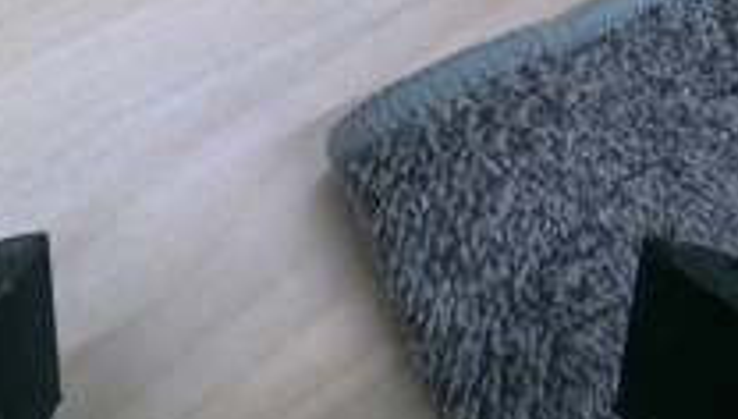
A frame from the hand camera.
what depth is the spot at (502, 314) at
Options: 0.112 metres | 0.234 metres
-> 0.112 metres
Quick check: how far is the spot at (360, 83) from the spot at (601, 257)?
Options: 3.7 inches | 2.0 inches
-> 2.0 inches
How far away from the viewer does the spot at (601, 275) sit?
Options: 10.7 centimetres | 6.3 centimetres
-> 10.7 centimetres
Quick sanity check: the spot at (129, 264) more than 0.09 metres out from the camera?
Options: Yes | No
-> Yes
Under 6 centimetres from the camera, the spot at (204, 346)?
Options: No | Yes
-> No
